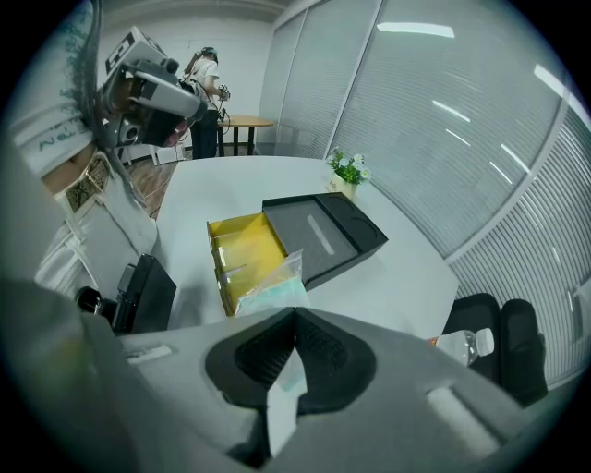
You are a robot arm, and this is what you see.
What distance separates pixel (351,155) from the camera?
approximately 86.9 centimeters
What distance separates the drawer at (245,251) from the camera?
approximately 29.1 centimeters
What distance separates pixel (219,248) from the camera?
approximately 28.0 centimeters
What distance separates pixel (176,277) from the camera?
approximately 22.1 centimeters
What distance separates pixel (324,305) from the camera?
approximately 26.1 centimeters
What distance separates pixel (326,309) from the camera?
approximately 25.5 centimeters
